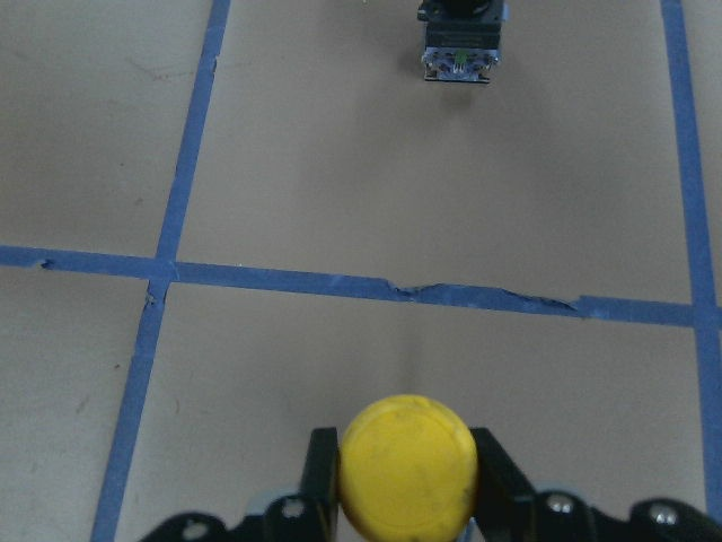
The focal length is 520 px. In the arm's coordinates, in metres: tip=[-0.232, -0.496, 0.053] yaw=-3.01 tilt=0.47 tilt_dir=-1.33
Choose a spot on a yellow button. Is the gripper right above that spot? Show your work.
Yellow button: pixel (410, 465)
Where the gripper would land: (402, 461)
Gap right in the picture ≈ 0.002 m
Gap up in the picture ≈ -0.001 m
Picture right, in the arm's axes = (cos(yaw), sin(yaw)) = (cos(-3.01), sin(-3.01)) = (-0.991, -0.131)
Picture up, in the arm's axes = (-sin(yaw), cos(yaw)) = (0.131, -0.991)
Move = gap right × picture right + gap up × picture up = 0.002 × (-0.991, -0.131) + (-0.001) × (0.131, -0.991) = (-0.002, 0.001) m
New position = tip + move = (-0.232, -0.496) + (-0.002, 0.001) = (-0.234, -0.495) m
Distance to move = √((-0.002)² + 0.001²) = 0.002 m
Lined up (within 0.02 m)? 0.002 < 0.02, so yes
